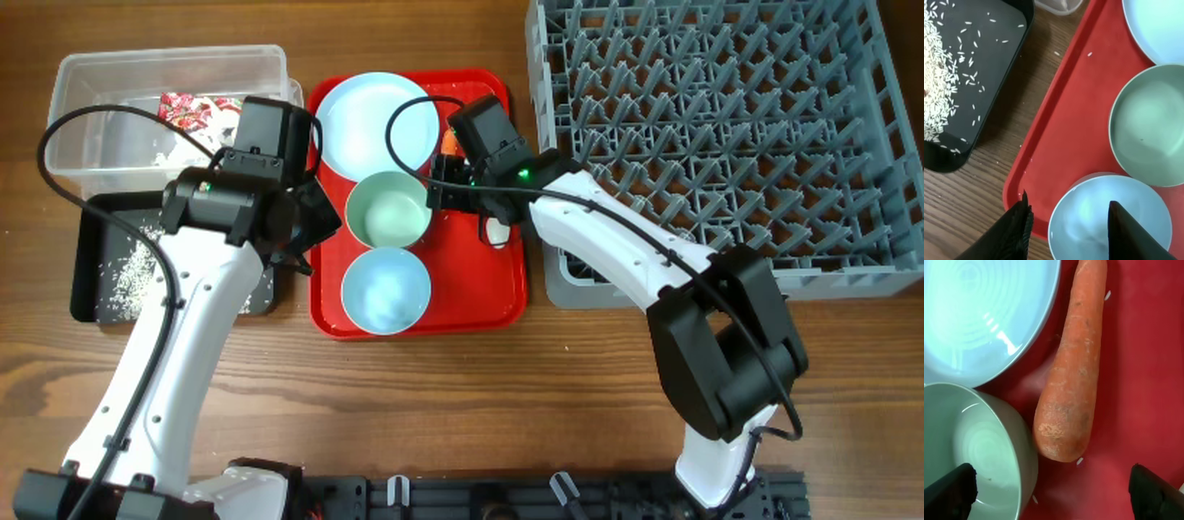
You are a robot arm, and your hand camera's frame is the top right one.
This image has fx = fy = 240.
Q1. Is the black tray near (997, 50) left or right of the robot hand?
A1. left

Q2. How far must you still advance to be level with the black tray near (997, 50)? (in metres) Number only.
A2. 0.183

